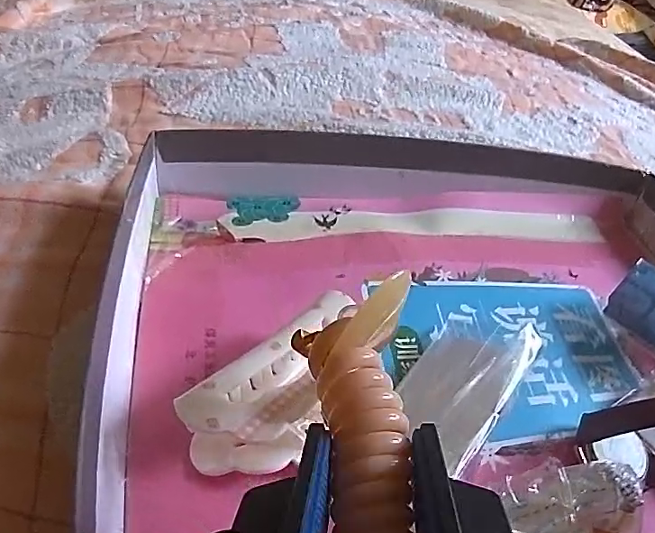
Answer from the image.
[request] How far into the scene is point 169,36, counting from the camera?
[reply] 19.0 inches
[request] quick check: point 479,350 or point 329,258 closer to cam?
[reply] Point 479,350
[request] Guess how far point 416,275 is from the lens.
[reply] 9.8 inches
